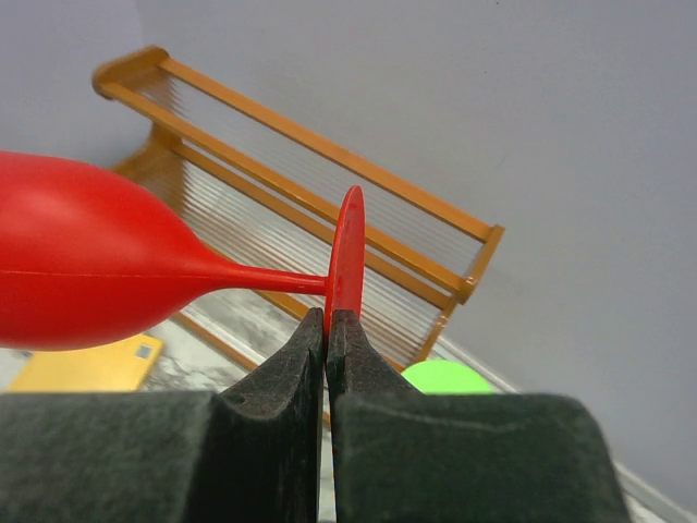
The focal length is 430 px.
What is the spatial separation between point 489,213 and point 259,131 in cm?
30.6

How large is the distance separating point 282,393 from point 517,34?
44.6cm

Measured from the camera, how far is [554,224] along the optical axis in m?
0.49

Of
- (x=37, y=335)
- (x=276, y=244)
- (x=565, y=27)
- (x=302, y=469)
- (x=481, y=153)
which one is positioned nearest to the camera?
(x=302, y=469)

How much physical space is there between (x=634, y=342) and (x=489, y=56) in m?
0.38

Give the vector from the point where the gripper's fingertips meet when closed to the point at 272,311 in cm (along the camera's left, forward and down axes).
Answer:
(11.8, 54.0, 5.8)

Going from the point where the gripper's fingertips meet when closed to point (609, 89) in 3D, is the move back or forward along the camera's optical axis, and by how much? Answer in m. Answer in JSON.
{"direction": "forward", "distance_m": 0.239}

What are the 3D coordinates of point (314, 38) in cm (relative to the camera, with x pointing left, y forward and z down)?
(4.7, 54.8, -28.9)

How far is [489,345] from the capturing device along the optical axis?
0.67 m

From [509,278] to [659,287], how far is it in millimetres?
169

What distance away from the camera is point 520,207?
50.9 cm

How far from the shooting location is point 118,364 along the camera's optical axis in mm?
579

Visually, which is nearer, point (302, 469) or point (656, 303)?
point (302, 469)

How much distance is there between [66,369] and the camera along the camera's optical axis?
563 millimetres

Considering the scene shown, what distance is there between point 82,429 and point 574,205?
515mm

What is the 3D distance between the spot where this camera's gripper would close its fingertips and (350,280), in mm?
21

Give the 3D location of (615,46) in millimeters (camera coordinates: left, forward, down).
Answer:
(-230, 367, -188)

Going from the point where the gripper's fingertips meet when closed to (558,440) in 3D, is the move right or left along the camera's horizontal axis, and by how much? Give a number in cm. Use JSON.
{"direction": "right", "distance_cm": 2.3}

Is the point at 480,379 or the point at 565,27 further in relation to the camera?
the point at 565,27

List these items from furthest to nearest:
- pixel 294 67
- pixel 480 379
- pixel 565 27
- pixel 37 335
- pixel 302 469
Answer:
pixel 294 67 > pixel 565 27 > pixel 480 379 > pixel 37 335 > pixel 302 469

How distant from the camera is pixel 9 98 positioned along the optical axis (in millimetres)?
641

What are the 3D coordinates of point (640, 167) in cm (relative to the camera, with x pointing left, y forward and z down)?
(-27.9, 40.7, -9.2)

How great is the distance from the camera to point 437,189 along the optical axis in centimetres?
56.6

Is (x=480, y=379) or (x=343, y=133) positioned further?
(x=343, y=133)

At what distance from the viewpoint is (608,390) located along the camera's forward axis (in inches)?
22.81

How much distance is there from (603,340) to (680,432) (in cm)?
15.8

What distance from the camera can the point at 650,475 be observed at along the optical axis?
2.014 ft
